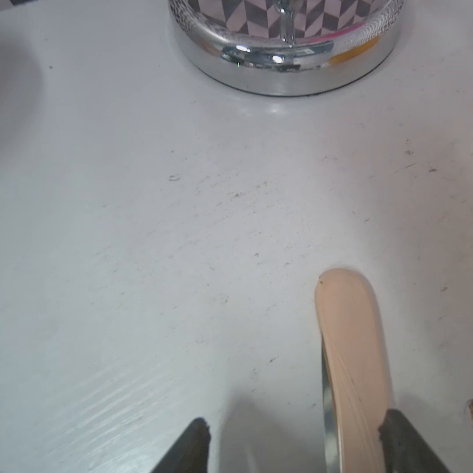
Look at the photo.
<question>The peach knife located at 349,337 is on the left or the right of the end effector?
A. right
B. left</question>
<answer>A. right</answer>
